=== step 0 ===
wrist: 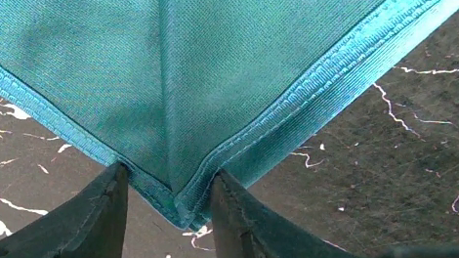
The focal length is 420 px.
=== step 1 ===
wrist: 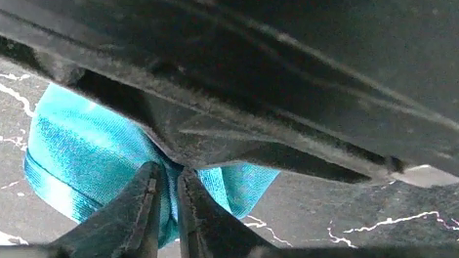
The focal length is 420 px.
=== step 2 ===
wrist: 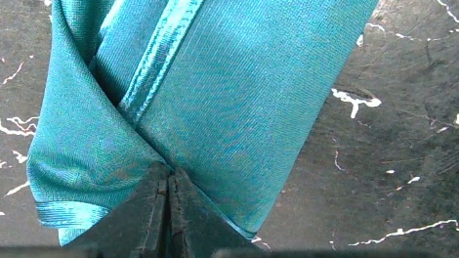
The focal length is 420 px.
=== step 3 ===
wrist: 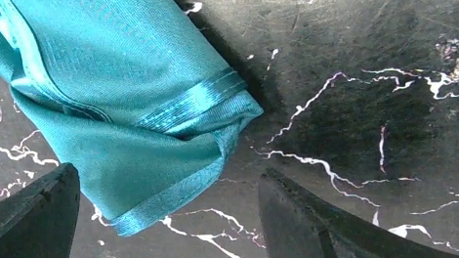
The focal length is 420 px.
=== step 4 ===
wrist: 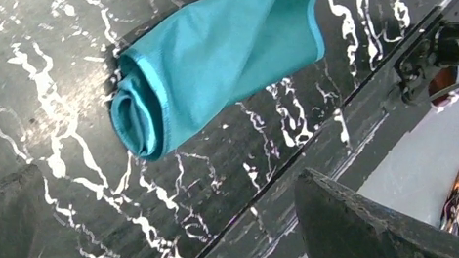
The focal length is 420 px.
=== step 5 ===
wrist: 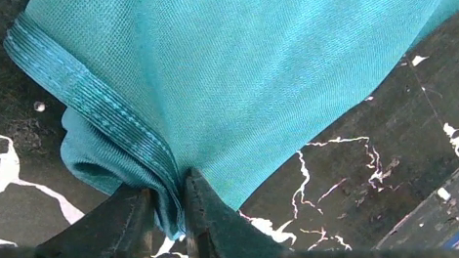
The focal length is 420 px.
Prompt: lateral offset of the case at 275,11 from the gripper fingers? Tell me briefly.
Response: 3.2 centimeters to the right.

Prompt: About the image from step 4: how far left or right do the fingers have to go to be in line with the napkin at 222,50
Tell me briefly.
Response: 4.8 centimeters to the right or so.

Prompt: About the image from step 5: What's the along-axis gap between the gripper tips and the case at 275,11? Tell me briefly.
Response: About 2.0 centimeters along the axis.

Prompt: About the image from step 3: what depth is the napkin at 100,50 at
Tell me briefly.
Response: Around 16.2 centimeters.

